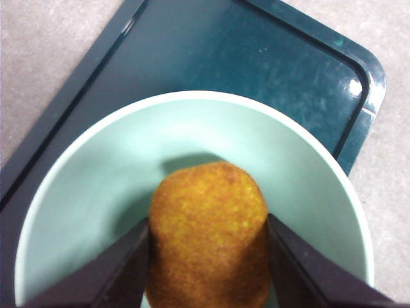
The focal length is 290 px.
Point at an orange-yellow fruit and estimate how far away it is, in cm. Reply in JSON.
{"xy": [208, 232], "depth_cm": 10.2}
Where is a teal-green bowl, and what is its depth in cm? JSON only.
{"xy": [96, 186], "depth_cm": 12.5}
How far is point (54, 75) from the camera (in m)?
0.17
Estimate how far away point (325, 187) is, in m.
0.11
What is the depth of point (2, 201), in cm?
14.9
